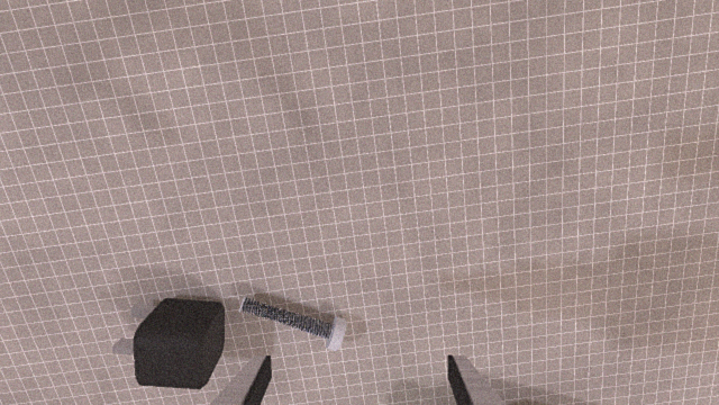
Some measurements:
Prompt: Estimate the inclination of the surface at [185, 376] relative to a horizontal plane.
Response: 0 deg

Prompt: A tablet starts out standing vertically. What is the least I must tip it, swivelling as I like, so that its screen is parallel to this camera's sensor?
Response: 74 deg

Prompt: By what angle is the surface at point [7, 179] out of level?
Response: 0 deg

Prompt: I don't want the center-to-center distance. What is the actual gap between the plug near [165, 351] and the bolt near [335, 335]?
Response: 0.01 m

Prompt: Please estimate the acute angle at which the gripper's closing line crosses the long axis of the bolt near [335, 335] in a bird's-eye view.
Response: 22 deg

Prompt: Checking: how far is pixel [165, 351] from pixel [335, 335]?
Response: 0.09 m

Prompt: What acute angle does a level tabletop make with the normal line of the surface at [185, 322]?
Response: 3 deg

